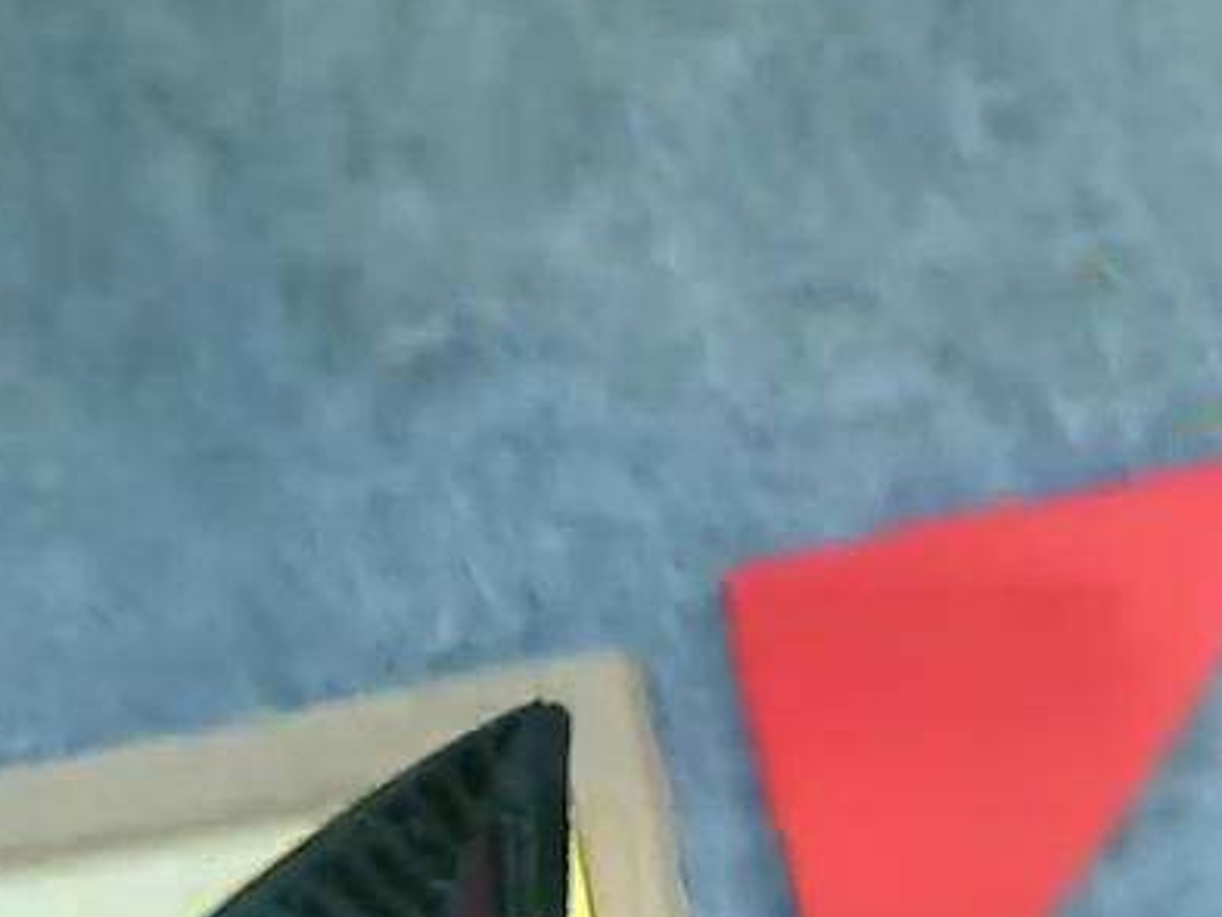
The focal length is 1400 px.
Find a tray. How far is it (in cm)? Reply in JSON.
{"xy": [219, 778], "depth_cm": 17.7}
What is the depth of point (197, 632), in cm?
18.8
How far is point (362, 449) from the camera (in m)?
0.181
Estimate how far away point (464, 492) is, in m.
0.178
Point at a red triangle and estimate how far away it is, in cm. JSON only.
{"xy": [999, 672], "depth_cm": 16.0}
